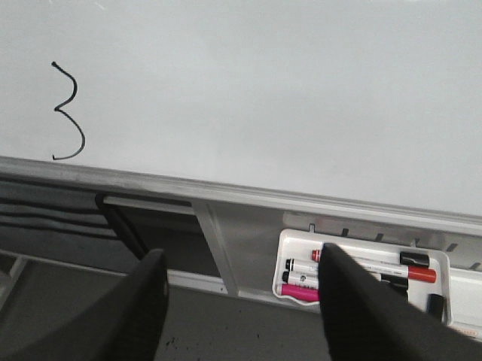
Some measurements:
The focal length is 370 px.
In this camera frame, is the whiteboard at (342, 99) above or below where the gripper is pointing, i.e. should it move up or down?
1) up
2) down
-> 1
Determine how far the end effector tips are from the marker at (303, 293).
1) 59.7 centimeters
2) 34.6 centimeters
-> 2
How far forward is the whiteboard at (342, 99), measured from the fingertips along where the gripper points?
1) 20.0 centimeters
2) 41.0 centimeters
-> 1
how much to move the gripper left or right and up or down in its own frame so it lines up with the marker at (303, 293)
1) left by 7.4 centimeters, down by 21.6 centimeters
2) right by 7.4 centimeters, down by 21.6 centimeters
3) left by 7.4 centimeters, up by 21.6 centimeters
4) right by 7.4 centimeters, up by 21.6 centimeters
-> 2
